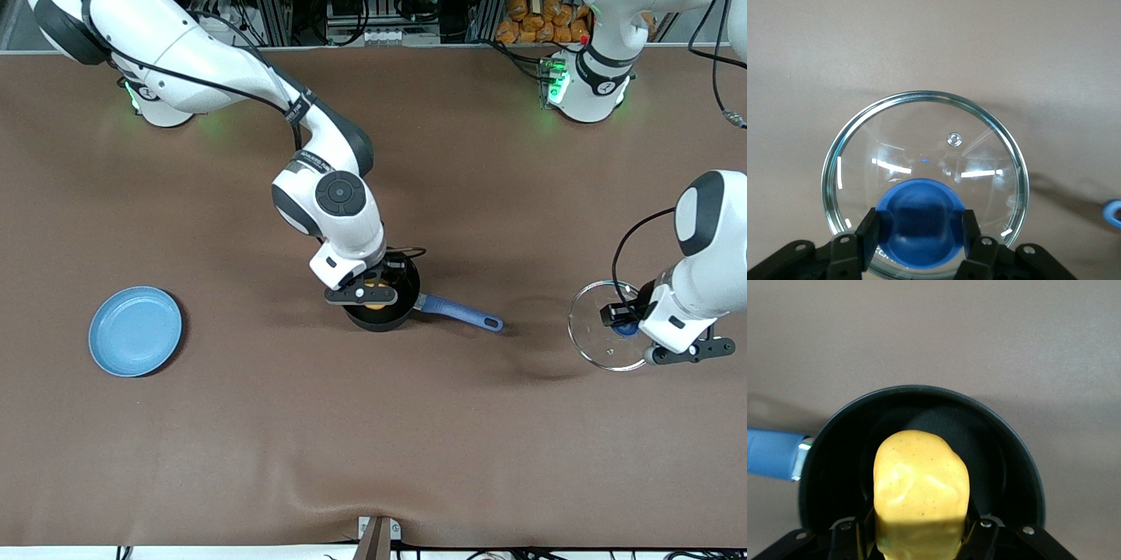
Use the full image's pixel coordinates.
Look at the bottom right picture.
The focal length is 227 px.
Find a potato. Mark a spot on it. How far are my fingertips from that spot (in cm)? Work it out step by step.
Where the fingertips would meet: pixel (920, 502), depth ≈ 16.4 cm
Potato: pixel (921, 492), depth ≈ 11.0 cm
Ahead = object depth − fingertip depth = 11.0 − 16.4 = -5.4 cm
Right of the fingertips ≈ 0.4 cm
Down from the fingertips ≈ -2.5 cm
Straight-line distance = √(ahead² + right² + down²) = √((-5.4)² + 0.4² + (-2.5)²) = 6.0 cm
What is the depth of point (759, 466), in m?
0.17
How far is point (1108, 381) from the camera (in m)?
0.20
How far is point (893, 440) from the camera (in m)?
0.12
